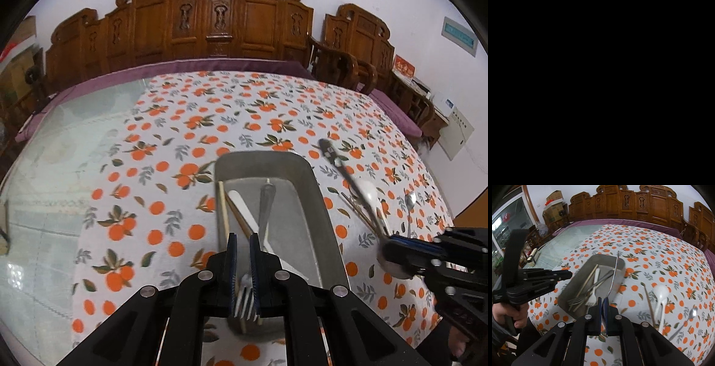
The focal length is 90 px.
How far apart are the power strip at (532,256) and the single chopstick at (649,305) in real space, point to point?
=> That's roughly 744 millimetres.
Check whether the distance from the camera to the white plastic spoon at (660,292) exceeds 300 millimetres. Yes or no?
=> no
What's the range from the camera to the single chopstick at (649,305)?
=> It's roughly 203 millimetres from the lens.
Distance of the power strip at (532,256) from the lens?
=> 461 millimetres.
